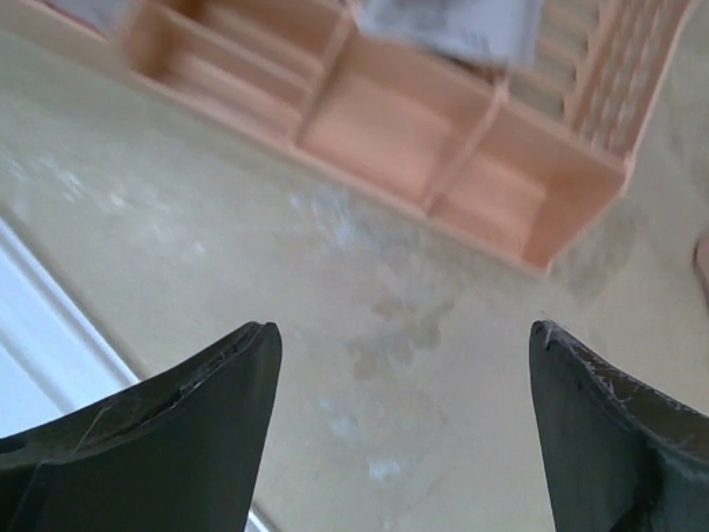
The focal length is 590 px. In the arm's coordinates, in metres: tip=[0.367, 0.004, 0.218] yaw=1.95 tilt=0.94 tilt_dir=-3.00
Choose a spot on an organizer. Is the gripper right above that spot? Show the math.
Organizer: pixel (204, 43)
Where the gripper would land: (309, 300)
Gap right in the picture: about -0.059 m
Gap up in the picture: about 0.126 m
Picture right, in the arm's axes = (cos(yaw), sin(yaw)) = (cos(1.95), sin(1.95)) = (-0.370, 0.929)
Picture up, in the arm's axes = (-sin(yaw), cos(yaw)) = (-0.929, -0.370)
Move = gap right * picture right + gap up * picture up = -0.059 * (-0.370, 0.929) + 0.126 * (-0.929, -0.370) = (-0.095, -0.101) m
Target = tip + move = (0.367, 0.004) + (-0.095, -0.101) = (0.272, -0.097) m
Distance to move = sqrt((-0.095)^2 + (-0.101)^2) = 0.139 m
Lined up (within 0.02 m)? 0.139 >= 0.02, so no
